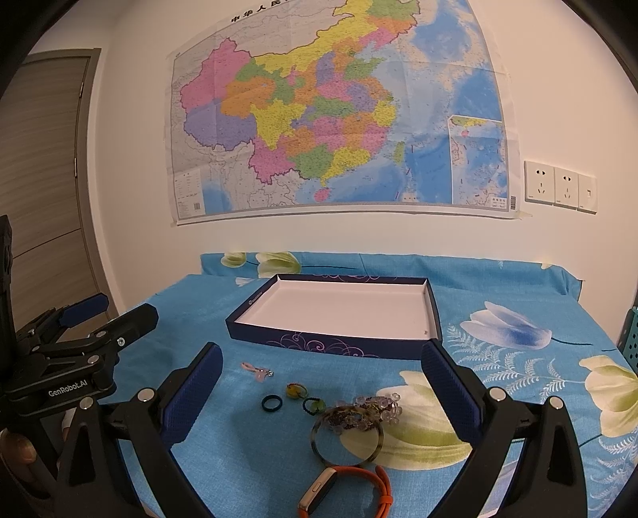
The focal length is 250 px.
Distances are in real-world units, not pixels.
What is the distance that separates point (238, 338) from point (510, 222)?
1.870 feet

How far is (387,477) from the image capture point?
0.132 meters

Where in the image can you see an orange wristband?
[339, 490]

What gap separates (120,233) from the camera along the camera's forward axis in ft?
2.807

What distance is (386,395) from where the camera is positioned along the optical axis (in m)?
0.229

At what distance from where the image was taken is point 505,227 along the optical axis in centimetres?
40.5

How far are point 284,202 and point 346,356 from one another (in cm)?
39.2

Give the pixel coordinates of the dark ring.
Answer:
[272, 403]

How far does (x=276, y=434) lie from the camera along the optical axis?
0.195 metres

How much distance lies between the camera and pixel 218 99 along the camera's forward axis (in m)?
0.495

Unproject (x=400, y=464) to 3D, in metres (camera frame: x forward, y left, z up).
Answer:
(0.150, -0.066, -0.157)

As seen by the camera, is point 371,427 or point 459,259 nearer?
point 371,427

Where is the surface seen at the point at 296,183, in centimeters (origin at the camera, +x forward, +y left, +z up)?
(52.4, 5.3, 20.8)

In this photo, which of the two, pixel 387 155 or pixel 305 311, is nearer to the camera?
pixel 305 311

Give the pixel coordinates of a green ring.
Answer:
(314, 405)

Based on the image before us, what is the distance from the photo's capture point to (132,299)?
3.298ft

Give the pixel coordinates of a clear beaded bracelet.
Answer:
(375,407)

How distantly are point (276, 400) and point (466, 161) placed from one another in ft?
1.710

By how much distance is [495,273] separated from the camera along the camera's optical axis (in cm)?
42.3

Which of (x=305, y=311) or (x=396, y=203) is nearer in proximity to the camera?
(x=305, y=311)

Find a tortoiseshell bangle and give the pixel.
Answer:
[319, 442]

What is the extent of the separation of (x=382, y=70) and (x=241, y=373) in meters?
0.601

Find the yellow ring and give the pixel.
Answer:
(296, 391)
